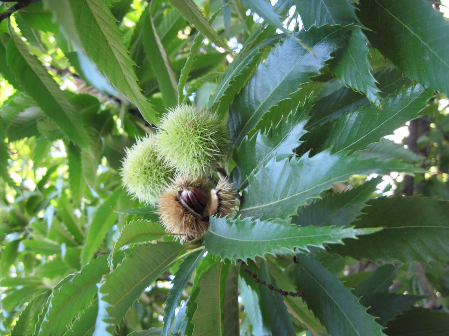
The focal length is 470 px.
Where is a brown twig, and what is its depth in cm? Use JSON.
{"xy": [269, 285], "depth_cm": 43.7}
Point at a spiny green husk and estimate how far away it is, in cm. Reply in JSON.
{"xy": [192, 140], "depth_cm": 42.8}
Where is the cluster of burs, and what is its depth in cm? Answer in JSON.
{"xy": [181, 170], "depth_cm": 44.4}
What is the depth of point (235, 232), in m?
0.35
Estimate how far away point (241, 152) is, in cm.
41.8
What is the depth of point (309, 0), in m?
0.40
